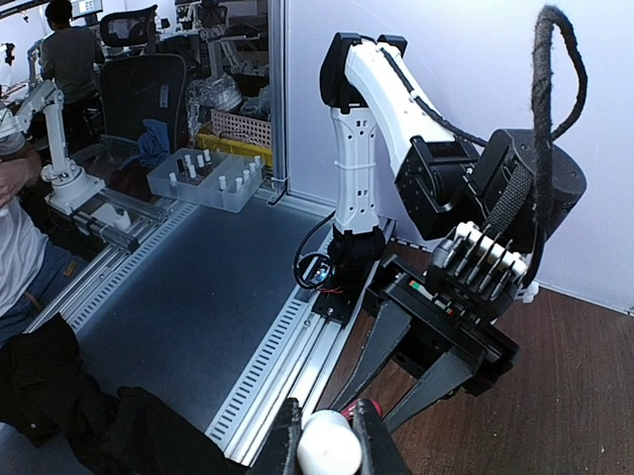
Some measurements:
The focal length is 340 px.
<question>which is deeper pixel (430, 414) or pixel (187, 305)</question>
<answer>pixel (187, 305)</answer>
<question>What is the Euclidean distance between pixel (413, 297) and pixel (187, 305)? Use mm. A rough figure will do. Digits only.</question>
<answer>516</answer>
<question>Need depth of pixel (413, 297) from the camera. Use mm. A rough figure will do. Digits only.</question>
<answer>180</answer>
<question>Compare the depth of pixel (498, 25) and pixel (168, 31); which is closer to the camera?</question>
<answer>pixel (498, 25)</answer>
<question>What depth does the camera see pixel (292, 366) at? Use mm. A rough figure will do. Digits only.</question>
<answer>513</answer>
